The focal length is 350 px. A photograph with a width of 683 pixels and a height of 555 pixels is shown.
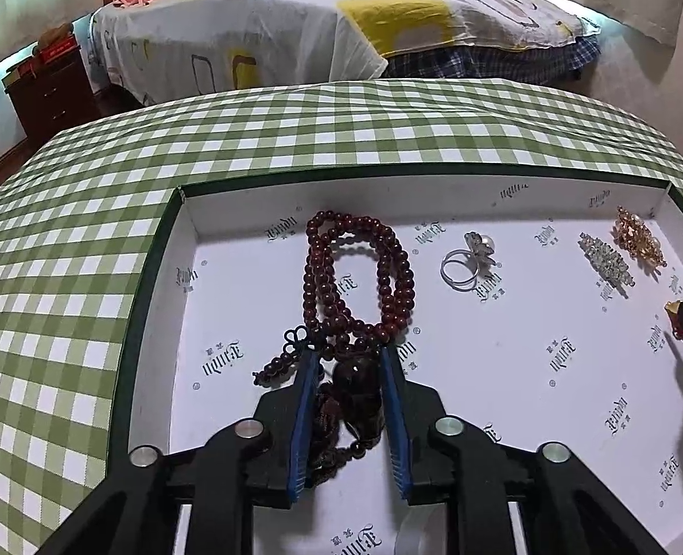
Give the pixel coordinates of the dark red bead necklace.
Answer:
[357,280]

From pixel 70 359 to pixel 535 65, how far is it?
1064 millimetres

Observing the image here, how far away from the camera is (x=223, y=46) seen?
50.2cm

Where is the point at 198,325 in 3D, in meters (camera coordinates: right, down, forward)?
(-0.064, 0.021, 0.147)

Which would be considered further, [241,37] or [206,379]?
[241,37]

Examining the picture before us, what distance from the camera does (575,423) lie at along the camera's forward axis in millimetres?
114

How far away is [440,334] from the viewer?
14.3 centimetres

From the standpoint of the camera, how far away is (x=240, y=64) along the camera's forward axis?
49.9cm

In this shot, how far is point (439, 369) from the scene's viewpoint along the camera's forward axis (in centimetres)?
13.4

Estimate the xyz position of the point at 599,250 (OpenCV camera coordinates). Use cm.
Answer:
(14.8, -1.5, 16.2)

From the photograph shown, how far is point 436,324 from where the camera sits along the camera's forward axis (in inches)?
5.74

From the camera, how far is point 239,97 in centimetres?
33.3

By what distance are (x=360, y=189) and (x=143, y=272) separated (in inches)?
4.13

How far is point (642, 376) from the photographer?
12.2cm

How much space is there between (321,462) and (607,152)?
0.32 m

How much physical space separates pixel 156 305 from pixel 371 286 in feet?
0.30

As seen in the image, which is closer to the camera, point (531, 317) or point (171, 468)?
point (171, 468)

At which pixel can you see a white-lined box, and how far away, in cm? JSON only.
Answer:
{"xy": [162, 257], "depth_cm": 13.6}

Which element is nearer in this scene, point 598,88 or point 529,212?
point 529,212
